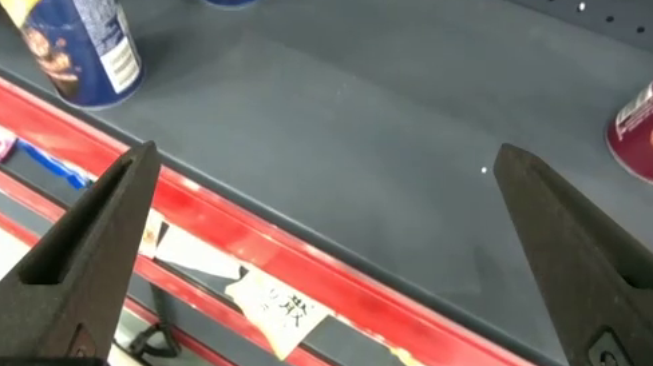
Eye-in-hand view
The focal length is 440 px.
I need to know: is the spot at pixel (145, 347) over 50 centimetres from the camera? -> Yes
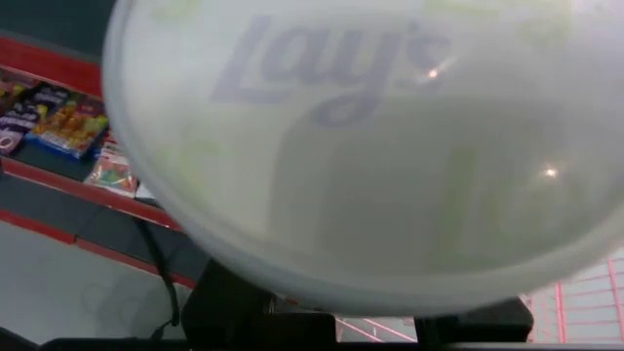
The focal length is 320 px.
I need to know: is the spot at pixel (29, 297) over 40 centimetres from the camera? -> Yes
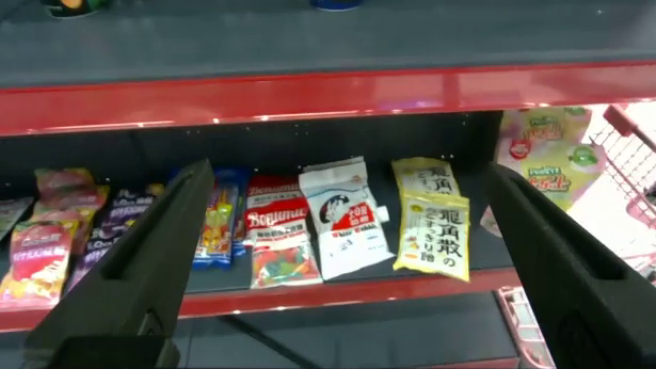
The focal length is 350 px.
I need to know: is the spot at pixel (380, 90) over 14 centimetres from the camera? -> Yes
